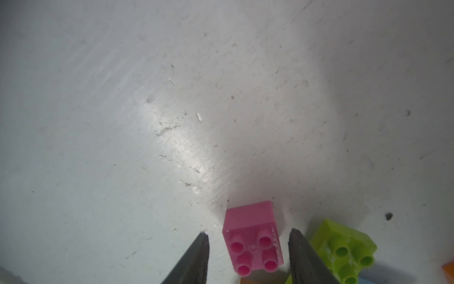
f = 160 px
Query: To shift the view from the pink square lego brick at (253, 241) toward the lime brick at (344, 248), should the camera pan left or right?
Result: right
Query: If the camera image is displayed rotated a half-turn, which side, right or left, would the pink square lego brick at (253, 241) be on relative to the lime brick at (344, 248)?
Result: right
